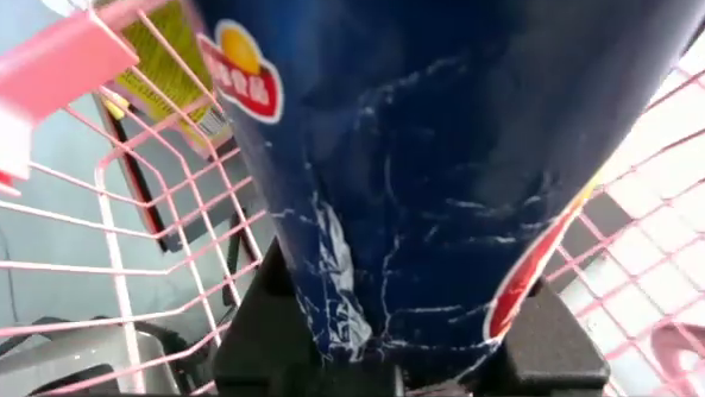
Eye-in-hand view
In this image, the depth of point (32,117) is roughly 18.6 cm.
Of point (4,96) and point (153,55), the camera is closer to point (4,96).
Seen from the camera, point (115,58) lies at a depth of 18.9 cm.
